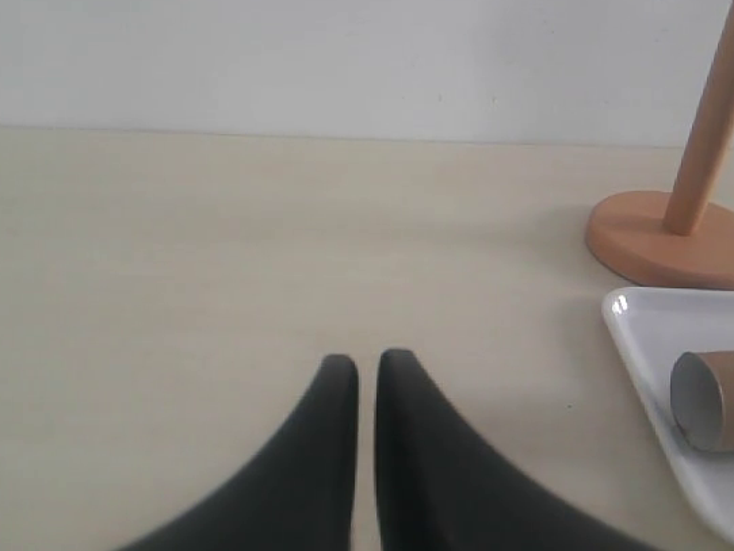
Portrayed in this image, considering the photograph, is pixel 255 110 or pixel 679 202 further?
pixel 255 110

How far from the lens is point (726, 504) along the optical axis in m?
0.33

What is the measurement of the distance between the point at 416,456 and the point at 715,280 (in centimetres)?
44.7

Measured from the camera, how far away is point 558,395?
1.265ft

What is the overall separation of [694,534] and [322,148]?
0.47m

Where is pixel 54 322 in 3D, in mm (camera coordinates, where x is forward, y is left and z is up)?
(424, 196, -30)

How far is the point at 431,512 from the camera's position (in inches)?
2.66

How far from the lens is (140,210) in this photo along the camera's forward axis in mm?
546

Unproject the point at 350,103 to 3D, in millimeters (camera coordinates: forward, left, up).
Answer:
(659, 17, 172)

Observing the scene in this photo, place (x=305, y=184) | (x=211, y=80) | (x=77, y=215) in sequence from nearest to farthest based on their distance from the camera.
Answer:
(x=77, y=215), (x=305, y=184), (x=211, y=80)

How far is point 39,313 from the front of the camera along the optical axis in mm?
431

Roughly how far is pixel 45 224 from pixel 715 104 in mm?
496

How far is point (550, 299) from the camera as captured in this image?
1.517ft

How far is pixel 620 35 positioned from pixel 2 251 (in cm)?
56.0

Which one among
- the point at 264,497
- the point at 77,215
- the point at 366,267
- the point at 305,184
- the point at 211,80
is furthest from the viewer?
the point at 211,80

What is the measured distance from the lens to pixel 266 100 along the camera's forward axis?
2.157 feet

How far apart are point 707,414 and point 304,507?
32.3cm

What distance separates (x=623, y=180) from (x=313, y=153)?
0.967 feet

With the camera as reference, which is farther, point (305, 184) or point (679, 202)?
point (305, 184)

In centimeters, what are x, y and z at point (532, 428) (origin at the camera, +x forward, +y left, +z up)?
(36.5, -9.0, -8.3)

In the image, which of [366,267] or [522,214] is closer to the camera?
[366,267]

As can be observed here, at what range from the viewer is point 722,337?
43.1cm

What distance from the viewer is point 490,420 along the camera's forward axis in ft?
1.21
